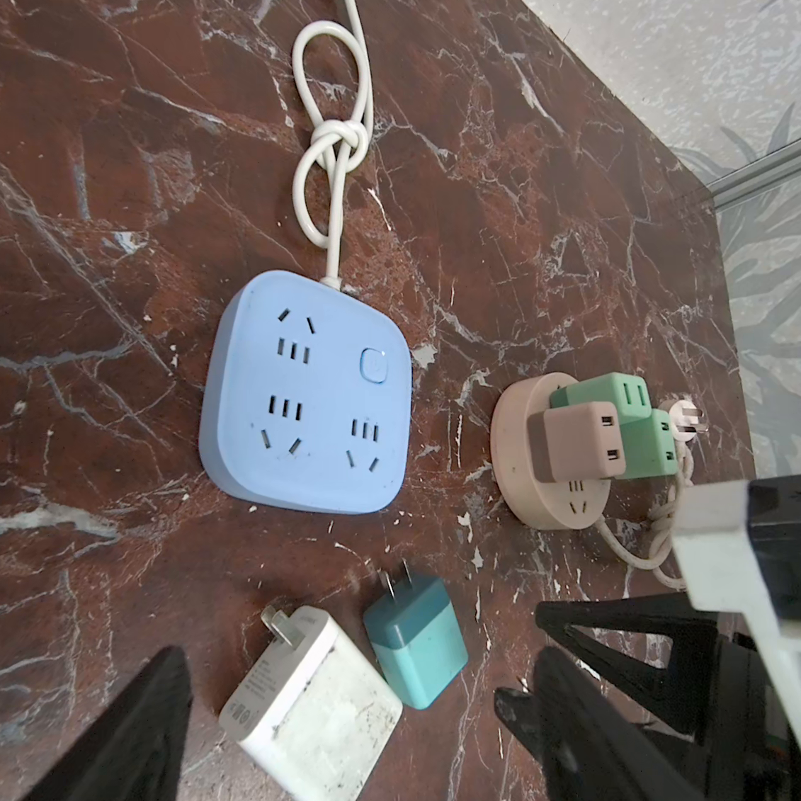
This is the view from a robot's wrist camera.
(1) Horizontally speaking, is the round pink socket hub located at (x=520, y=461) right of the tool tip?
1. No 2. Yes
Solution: 2.
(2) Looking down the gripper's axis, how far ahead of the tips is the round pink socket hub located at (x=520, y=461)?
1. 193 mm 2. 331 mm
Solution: 1.
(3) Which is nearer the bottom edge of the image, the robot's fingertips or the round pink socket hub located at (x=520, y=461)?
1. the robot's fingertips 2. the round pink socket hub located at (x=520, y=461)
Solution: 1.
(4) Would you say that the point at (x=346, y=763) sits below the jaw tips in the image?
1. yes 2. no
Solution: 1.
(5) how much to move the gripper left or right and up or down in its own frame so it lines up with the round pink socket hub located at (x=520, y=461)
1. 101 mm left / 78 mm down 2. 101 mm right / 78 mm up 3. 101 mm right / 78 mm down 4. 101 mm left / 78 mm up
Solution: 3.
